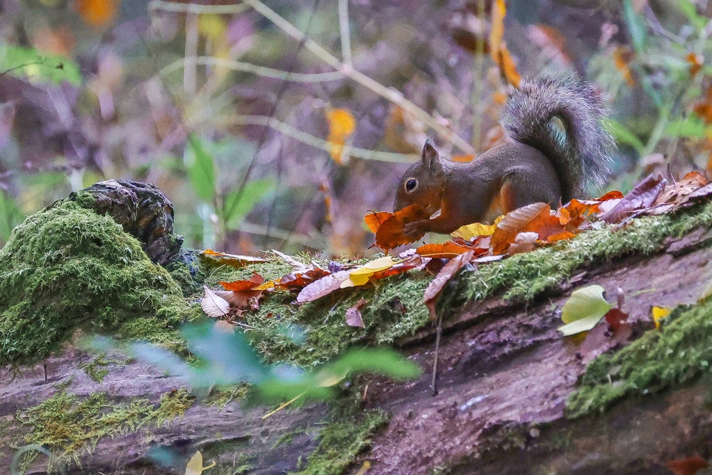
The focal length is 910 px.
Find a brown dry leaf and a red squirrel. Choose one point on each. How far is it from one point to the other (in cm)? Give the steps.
Brown dry leaf: at (636, 199), depth ≈ 82.3 cm
Red squirrel: at (521, 163), depth ≈ 103.7 cm
Difference across the image ≈ 8.3 cm
Depth difference = 103.7 - 82.3 = 21.4 cm
Total distance = √(difference across the image² + depth difference²) = √(8.3² + 21.4²) = 23.0 cm
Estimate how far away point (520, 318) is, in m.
0.712
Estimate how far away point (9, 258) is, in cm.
90.0
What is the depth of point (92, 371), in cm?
80.2
